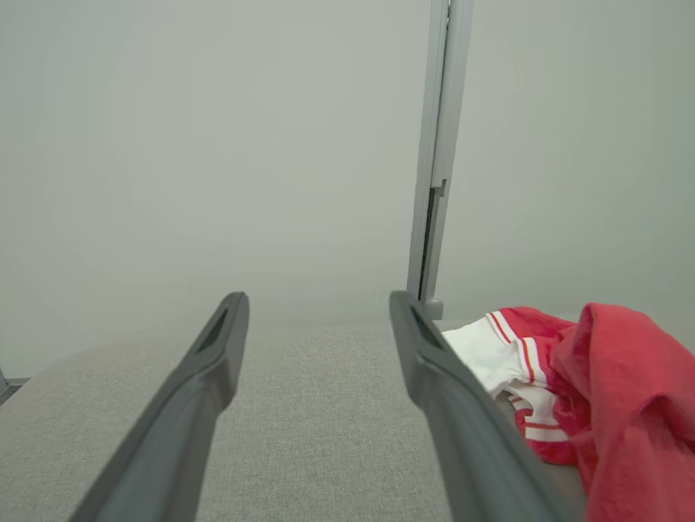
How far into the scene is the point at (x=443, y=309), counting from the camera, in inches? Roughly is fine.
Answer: 33
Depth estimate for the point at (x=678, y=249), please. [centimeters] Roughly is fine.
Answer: 85
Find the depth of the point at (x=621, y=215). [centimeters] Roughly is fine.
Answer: 80
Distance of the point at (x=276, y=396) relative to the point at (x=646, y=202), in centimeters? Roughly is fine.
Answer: 89
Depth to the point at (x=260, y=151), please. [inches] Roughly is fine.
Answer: 26
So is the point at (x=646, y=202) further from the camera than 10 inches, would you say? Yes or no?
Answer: Yes
